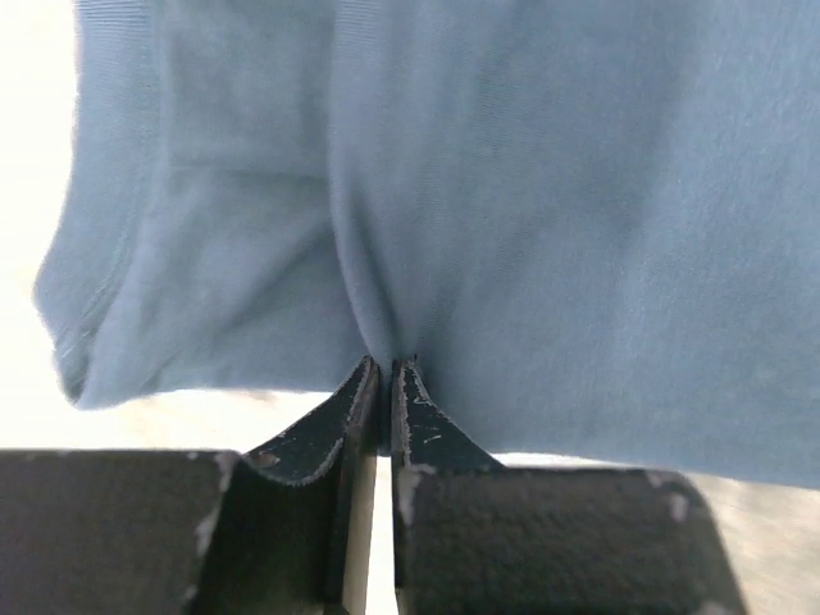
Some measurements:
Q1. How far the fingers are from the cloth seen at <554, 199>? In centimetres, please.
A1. 7.1 centimeters

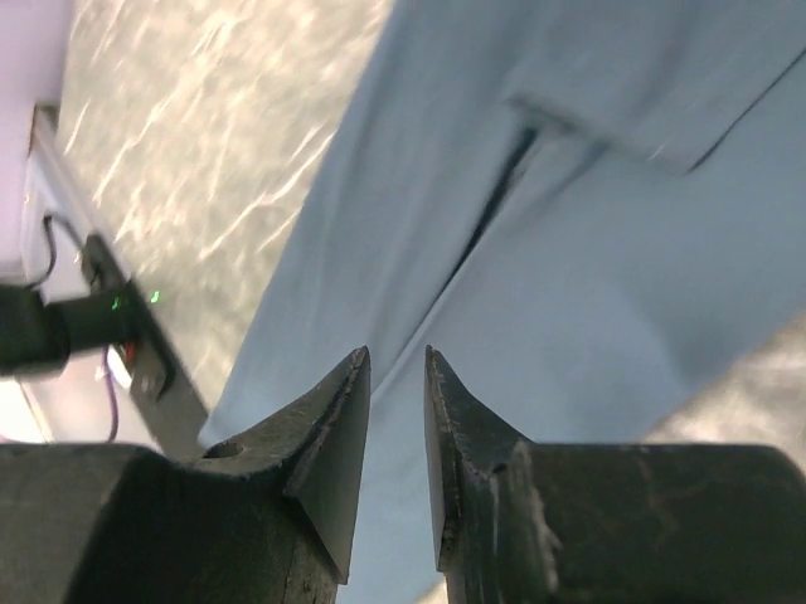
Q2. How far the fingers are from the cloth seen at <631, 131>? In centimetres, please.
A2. 13.6 centimeters

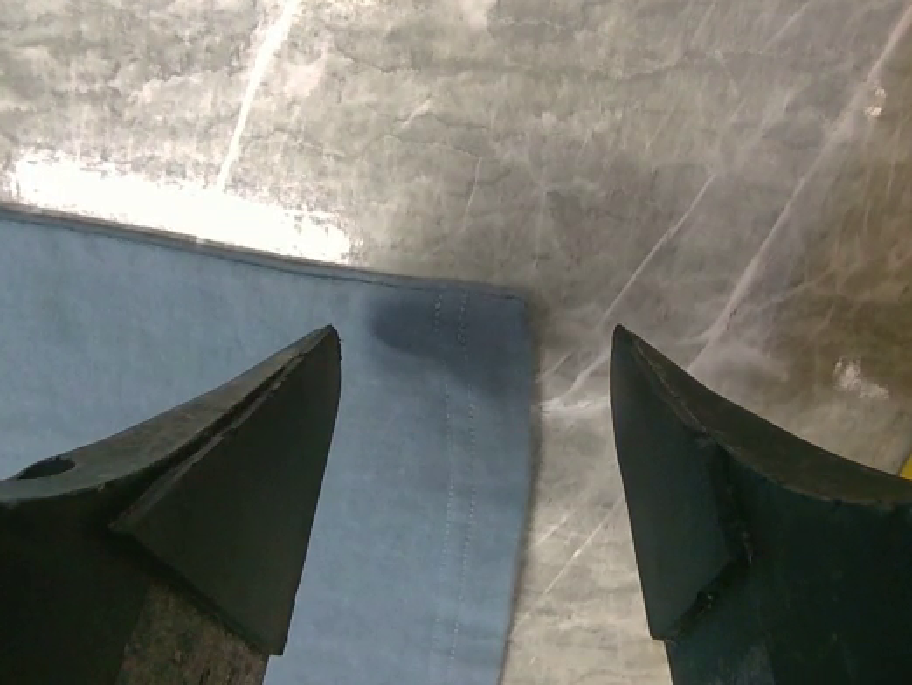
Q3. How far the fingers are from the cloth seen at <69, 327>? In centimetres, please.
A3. 10.6 centimeters

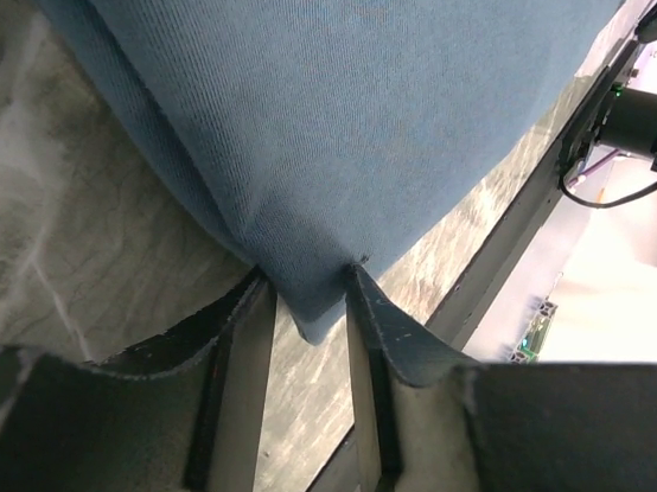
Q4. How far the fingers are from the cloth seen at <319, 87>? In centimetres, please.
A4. 5.8 centimeters

